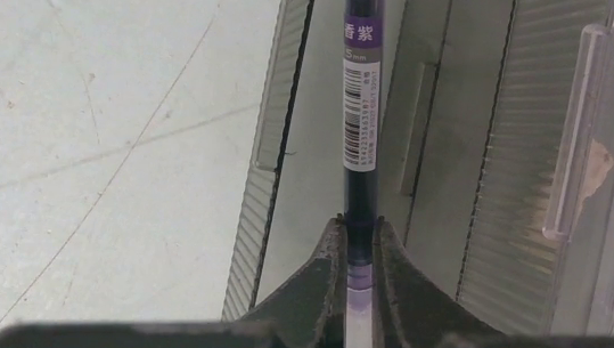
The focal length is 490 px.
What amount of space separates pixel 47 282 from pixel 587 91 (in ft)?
0.840

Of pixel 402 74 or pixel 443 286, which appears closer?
pixel 443 286

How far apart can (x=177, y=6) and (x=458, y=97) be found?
0.494 feet

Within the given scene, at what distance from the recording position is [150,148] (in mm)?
265

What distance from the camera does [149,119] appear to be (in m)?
0.264

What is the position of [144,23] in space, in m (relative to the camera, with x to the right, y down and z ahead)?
(-0.081, -0.076, 0.258)

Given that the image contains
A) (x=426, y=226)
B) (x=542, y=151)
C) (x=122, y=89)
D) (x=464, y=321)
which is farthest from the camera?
(x=122, y=89)

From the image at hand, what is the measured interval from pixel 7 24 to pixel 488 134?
22.2cm

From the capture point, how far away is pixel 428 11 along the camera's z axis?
0.870ft

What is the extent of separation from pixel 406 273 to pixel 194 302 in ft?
0.674

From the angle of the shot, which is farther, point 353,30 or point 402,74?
point 402,74

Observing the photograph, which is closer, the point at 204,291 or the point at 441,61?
the point at 441,61

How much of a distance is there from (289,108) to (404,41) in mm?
140

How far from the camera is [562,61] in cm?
16.5

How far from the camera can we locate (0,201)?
9.78 inches

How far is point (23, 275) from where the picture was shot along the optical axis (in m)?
0.255

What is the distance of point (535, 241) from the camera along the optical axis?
164mm

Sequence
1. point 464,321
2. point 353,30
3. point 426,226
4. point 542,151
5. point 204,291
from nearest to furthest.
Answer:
point 464,321 → point 353,30 → point 542,151 → point 426,226 → point 204,291

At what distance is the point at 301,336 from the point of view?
0.231 feet

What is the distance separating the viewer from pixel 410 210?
9.83 inches

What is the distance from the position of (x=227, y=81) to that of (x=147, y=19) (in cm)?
4.9

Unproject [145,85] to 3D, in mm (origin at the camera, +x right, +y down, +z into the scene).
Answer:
(-81, -45, 261)

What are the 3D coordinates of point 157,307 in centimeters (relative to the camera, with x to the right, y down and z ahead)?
(-7.9, 7.2, 27.5)
